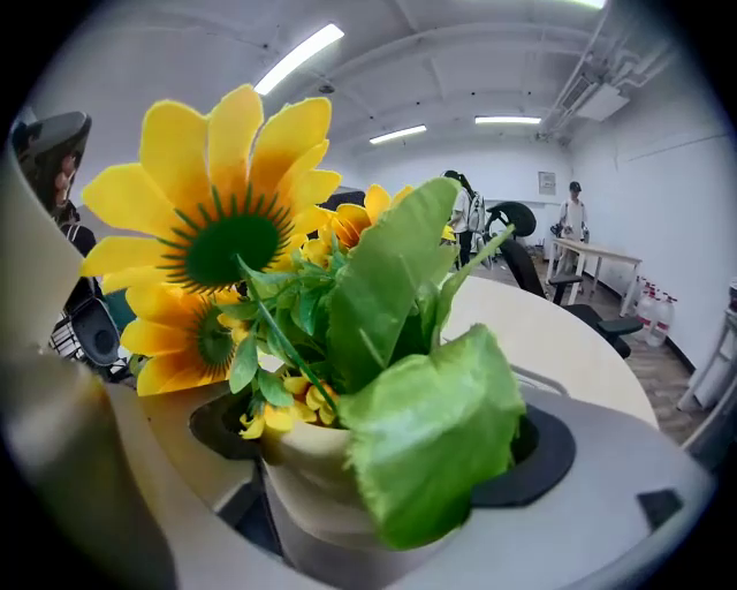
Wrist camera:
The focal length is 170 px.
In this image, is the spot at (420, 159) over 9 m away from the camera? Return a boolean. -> False
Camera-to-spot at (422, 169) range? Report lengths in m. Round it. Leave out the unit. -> 4.2
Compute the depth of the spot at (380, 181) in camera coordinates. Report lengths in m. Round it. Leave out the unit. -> 4.9
